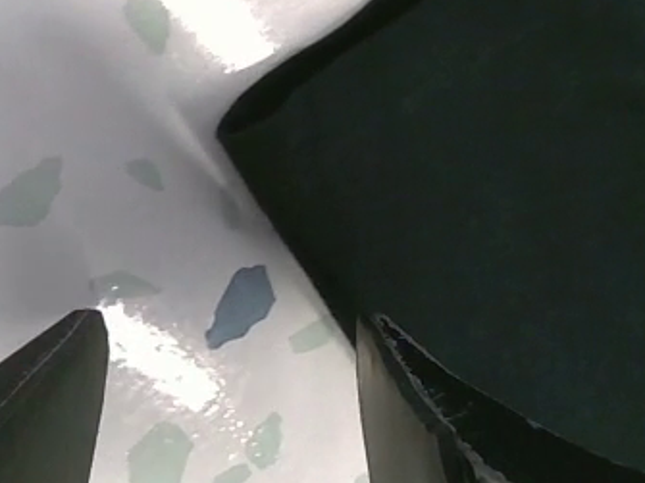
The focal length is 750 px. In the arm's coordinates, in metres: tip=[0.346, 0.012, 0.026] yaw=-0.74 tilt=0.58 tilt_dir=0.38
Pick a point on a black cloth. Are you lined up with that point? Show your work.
Black cloth: at (590, 168)
Spot straight below the gripper: (209, 291)
Offset right in the picture ≈ 0.094 m
Offset up in the picture ≈ 0.023 m
Picture right, in the arm's axes = (cos(yaw), sin(yaw)) = (cos(-0.74), sin(-0.74)) = (0.738, -0.674)
Picture up, in the arm's axes = (-sin(yaw), cos(yaw)) = (0.674, 0.738)
Move = offset right * picture right + offset up * picture up = 0.094 * (0.738, -0.674) + 0.023 * (0.674, 0.738) = (0.085, -0.046) m
New position = tip + move = (0.346, 0.012) + (0.085, -0.046) = (0.431, -0.034) m
Distance to move = sqrt(0.085^2 + (-0.046)^2) = 0.097 m
Lined up (within 0.02 m)? 0.097 >= 0.02, so no
